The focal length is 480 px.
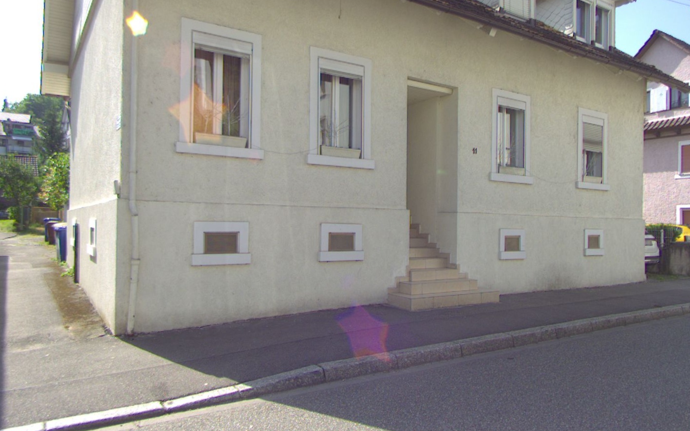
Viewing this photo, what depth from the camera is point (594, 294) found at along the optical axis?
10.6m

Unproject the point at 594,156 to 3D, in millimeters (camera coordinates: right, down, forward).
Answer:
(6141, -1398, 12627)

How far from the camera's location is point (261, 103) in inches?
285

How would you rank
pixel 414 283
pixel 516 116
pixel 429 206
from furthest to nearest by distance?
pixel 516 116, pixel 429 206, pixel 414 283

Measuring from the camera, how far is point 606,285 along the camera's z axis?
11898mm

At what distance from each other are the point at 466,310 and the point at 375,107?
3633mm

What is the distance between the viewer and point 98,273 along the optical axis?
683cm

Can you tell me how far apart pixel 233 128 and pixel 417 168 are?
424 cm

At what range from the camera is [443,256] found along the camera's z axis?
969 cm

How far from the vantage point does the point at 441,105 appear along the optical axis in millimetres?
9932

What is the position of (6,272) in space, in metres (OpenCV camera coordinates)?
(-7.85, 1.28, 10.53)

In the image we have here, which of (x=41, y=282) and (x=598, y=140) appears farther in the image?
(x=598, y=140)

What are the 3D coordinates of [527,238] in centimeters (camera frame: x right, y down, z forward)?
(390, 47, 1085)

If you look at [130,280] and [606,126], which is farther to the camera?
[606,126]

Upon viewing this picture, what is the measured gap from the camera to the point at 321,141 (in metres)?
8.69

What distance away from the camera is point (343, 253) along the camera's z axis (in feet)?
26.3

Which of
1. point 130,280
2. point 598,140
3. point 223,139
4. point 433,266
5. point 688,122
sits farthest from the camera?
point 688,122

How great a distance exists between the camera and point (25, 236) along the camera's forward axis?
21320 mm

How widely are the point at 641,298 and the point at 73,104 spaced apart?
1280cm

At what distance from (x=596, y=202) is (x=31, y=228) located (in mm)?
27535

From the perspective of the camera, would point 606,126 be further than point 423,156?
Yes

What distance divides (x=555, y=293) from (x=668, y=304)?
1920mm

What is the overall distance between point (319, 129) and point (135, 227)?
3807 mm
